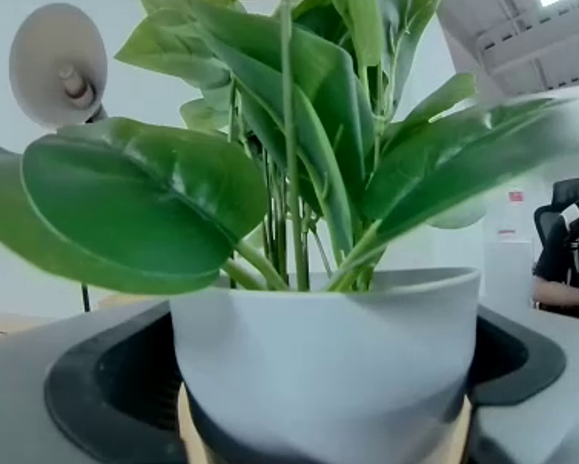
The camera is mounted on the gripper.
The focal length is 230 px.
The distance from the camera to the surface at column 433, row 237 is 0.682 meters.
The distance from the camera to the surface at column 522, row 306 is 0.889 meters.
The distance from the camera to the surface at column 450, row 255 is 0.726 meters.
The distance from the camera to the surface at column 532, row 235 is 0.895 meters.
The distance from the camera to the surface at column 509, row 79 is 2.053 meters.
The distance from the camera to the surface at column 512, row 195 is 0.933 meters.
